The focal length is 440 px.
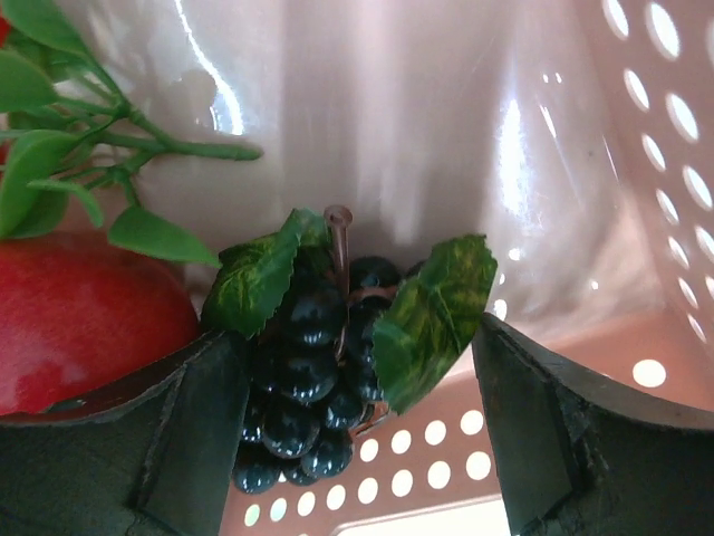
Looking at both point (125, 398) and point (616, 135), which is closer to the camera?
point (125, 398)

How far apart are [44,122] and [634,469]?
0.13 m

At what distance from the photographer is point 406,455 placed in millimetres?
162

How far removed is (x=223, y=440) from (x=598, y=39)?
128 millimetres

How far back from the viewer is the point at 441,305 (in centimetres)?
10.6

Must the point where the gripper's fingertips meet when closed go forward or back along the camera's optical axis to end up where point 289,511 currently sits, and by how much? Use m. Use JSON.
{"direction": "forward", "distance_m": 0.025}

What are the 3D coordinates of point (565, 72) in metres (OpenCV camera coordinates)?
(0.046, -0.045, 0.098)

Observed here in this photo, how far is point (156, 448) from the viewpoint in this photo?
79mm

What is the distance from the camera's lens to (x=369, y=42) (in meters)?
0.10

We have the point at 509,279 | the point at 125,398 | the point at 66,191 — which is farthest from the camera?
the point at 509,279

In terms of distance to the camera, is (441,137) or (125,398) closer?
(125,398)

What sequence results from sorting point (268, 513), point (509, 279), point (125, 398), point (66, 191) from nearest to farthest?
point (125, 398) → point (66, 191) → point (509, 279) → point (268, 513)

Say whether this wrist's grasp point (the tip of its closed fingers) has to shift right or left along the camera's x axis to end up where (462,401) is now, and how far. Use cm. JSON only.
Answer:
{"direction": "right", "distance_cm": 3.6}

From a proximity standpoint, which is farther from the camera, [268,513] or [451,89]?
[268,513]

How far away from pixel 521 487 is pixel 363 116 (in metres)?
0.10

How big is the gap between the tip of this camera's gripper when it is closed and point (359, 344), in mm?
25

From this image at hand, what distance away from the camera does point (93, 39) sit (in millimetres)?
101

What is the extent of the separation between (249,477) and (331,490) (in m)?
0.04

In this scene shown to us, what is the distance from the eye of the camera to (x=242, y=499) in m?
0.19

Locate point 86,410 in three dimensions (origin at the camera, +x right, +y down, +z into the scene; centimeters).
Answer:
(-4.6, 2.3, 7.1)

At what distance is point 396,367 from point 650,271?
3.46 inches

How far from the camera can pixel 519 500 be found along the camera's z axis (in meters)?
0.10

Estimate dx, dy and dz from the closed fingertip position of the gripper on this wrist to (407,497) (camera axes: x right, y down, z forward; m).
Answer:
(0.015, 0.061, 0.002)

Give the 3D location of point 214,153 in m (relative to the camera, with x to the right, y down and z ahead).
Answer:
(-0.039, -0.031, 0.115)

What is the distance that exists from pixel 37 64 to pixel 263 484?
5.20 inches

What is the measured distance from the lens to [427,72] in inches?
3.97

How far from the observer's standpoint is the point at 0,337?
0.09 metres
